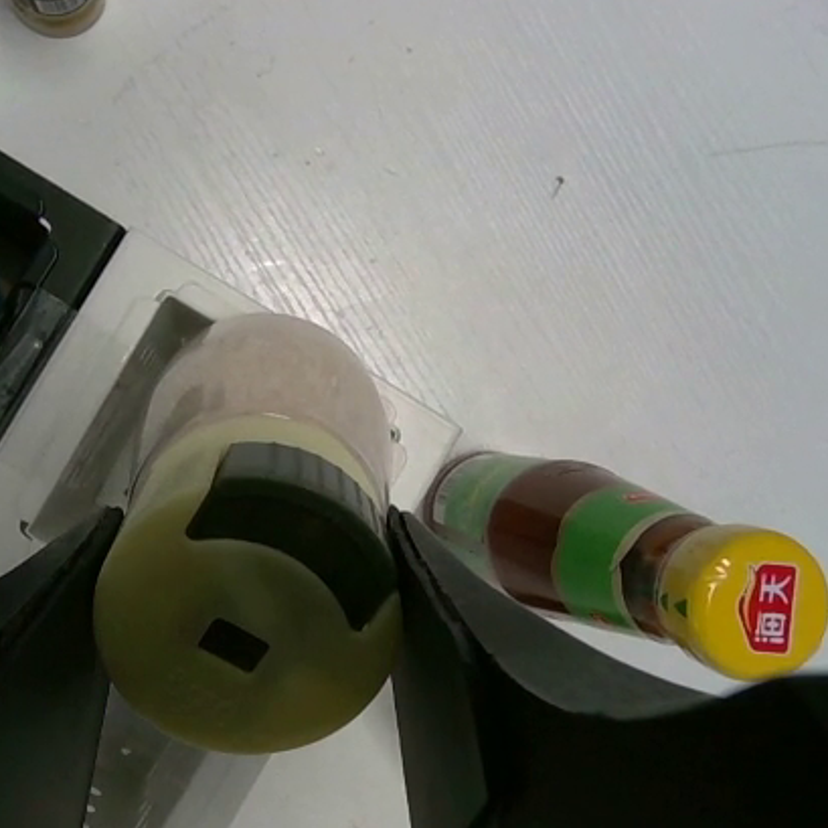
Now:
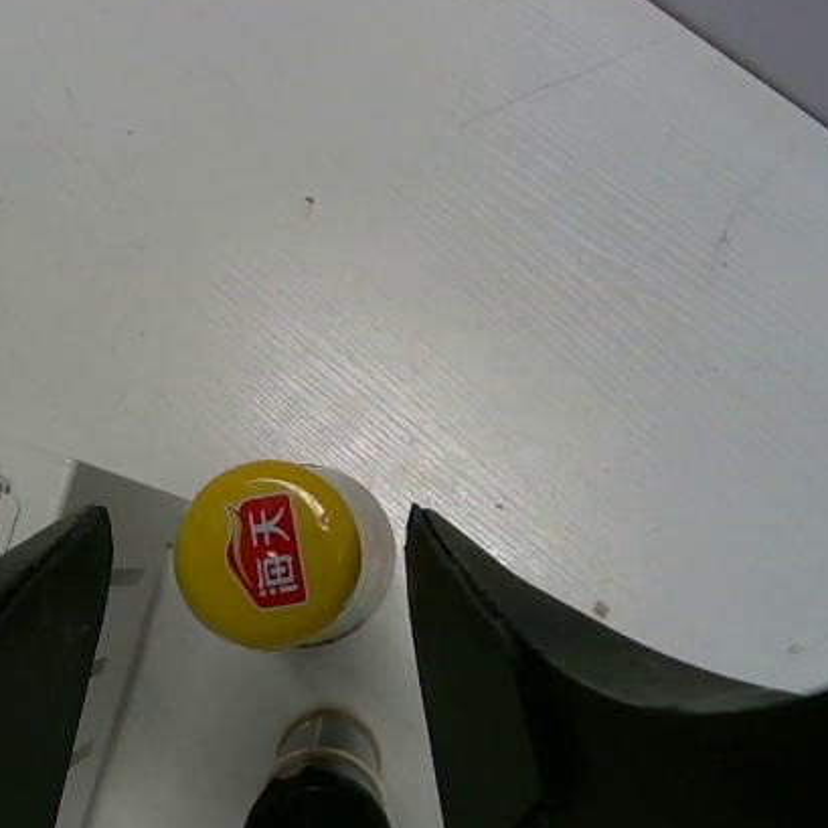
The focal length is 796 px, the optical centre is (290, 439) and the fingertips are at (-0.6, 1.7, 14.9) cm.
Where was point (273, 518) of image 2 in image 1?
[780, 583]
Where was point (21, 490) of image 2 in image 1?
[409, 440]
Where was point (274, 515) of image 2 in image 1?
[781, 580]
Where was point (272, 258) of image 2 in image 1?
[511, 225]
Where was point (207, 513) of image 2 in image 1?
[729, 564]
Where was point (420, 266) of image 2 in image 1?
[638, 277]
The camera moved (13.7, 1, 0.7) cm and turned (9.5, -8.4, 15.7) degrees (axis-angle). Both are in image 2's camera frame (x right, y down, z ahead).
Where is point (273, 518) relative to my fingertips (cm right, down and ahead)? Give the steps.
In image 1: (780, 583)
Lens distortion: small
Corrected for the turn = (780, 583) rotated by (-9.5, 8.4, -15.7) degrees = (1022, 569)
Shift in x = 1022 - 273 = 749 px
Pixels from centre = 1022 - 290 = 732 px
Depth = (focal length · move right - pixels from centre · move ahead) / shift = (796 · 13.7 - 732 · 0.7) / 749 = (10905.2 - 512.4) / 749 = 10392.8 / 749 = 13.9 cm
Right of the camera = (x - centre x) · depth / focal length = (273 - 290) · 13.9 / 796 = -0.3 cm
Down from the camera = (y - centre y) · depth / focal length = (518 - 439) · 13.9 / 796 = 1.4 cm
From the fingertips = (right, down, depth) - fingertips = (-0.3, 1.4, 13.9) - (-0.6, 1.7, 14.9) = (0.3, -0.3, -1.0) cm
If I closed now, would that point be between the fingertips? yes
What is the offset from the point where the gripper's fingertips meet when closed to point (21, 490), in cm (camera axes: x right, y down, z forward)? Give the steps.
In image 1: (409, 440)
Lens distortion: small
Corrected for the turn = (409, 440) rotated by (-9.5, 8.4, -15.7) degrees = (547, 524)
Shift in x = 547 - 21 = 526 px
Pixels from centre = 547 - 290 = 257 px
Depth = (focal length · move right - pixels from centre · move ahead) / shift = (796 · 13.7 - 257 · 0.7) / 526 = (10905.2 - 179.9) / 526 = 10725.3 / 526 = 20.4 cm
Right of the camera = (x - centre x) · depth / focal length = (21 - 290) · 20.4 / 796 = -6.9 cm
Down from the camera = (y - centre y) · depth / focal length = (490 - 439) · 20.4 / 796 = 1.3 cm
From the fingertips = (right, down, depth) - fingertips = (-6.9, 1.3, 20.4) - (-0.6, 1.7, 14.9) = (-6.3, -0.4, 5.5) cm
If I closed now, would that point be between the fingertips? no
